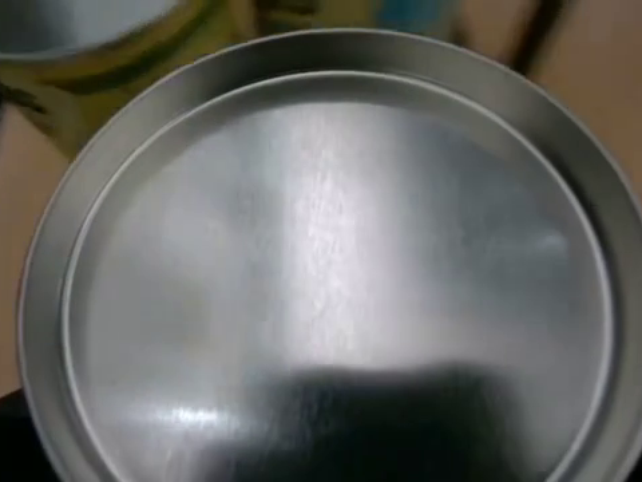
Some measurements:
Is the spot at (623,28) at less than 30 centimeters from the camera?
Yes
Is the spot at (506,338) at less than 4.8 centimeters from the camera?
No
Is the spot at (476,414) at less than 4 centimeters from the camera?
No
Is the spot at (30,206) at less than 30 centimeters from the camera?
Yes
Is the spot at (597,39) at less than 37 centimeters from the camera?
Yes
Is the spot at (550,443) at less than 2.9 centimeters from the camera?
No
